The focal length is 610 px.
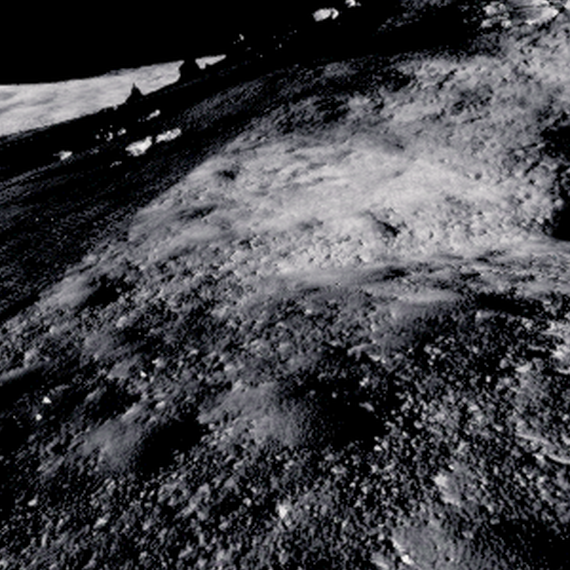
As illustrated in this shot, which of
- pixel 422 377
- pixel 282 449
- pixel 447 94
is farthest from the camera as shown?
pixel 447 94

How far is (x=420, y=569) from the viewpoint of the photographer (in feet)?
7.36

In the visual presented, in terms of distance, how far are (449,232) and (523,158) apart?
5040 millimetres

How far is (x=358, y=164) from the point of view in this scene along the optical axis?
13129 mm

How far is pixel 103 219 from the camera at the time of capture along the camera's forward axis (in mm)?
10477

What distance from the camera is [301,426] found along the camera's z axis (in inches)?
136

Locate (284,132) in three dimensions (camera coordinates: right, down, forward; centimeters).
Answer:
(-17, -371, 1674)

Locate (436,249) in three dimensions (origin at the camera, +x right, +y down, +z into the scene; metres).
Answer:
(1.85, -0.36, 8.41)

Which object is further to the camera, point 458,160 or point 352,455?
point 458,160

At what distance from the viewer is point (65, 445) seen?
3584mm

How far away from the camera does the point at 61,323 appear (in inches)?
241

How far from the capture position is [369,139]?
49.8ft

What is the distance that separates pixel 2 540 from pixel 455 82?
19.2 metres

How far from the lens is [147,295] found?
6660 mm

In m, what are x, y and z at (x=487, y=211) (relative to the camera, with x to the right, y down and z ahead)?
(3.01, -0.99, 10.42)

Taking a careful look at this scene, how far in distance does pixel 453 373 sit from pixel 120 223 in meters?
7.04

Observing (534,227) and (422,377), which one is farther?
(534,227)

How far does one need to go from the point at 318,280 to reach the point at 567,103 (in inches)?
494

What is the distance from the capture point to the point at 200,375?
4.41m

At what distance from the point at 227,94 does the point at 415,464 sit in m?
26.1

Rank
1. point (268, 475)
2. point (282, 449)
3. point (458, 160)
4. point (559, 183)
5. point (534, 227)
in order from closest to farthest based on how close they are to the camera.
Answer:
point (268, 475)
point (282, 449)
point (534, 227)
point (559, 183)
point (458, 160)

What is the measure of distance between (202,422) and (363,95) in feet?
56.4
